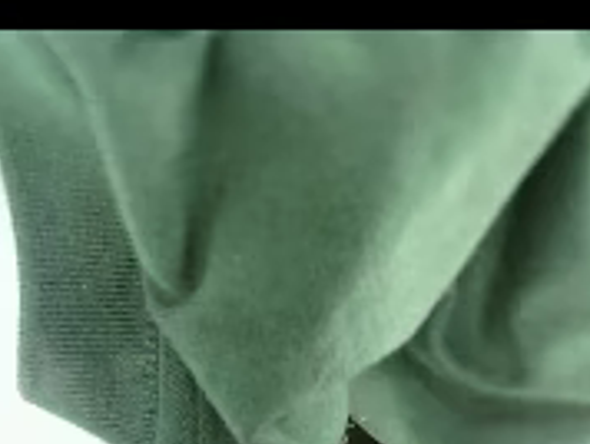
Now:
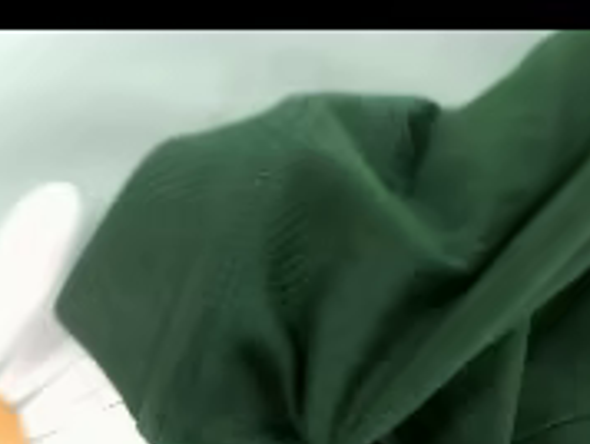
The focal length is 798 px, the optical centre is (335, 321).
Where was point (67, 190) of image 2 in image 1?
out of view
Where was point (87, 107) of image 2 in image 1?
out of view
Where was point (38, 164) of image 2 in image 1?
out of view
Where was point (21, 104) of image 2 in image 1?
out of view
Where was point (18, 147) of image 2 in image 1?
out of view
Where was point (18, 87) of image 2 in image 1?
out of view
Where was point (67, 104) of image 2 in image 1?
out of view
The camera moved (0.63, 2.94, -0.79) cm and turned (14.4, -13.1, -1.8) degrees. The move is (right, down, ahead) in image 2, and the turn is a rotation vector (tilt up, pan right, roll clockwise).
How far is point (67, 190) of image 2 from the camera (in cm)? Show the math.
In image 1: out of view, so can't triangulate
Depth: about 16.1 cm
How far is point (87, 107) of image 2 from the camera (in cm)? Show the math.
In image 1: out of view, so can't triangulate
Depth: about 15.9 cm
